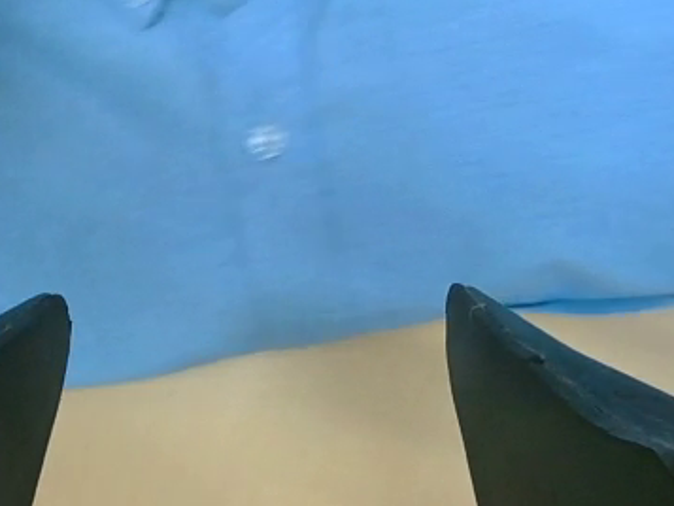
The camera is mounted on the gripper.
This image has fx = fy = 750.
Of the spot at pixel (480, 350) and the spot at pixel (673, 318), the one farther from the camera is the spot at pixel (673, 318).
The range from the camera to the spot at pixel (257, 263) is 27 centimeters.
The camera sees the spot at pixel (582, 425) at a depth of 9 centimeters.
